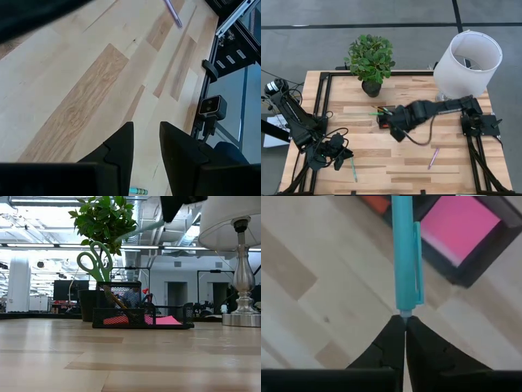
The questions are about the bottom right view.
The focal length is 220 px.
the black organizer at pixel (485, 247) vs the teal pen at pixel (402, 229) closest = teal pen
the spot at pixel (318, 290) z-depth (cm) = 30.9
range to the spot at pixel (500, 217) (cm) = 27.3
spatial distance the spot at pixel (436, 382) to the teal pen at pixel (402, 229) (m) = 0.065
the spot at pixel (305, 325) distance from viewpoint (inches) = 12.5
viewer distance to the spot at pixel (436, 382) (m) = 0.062
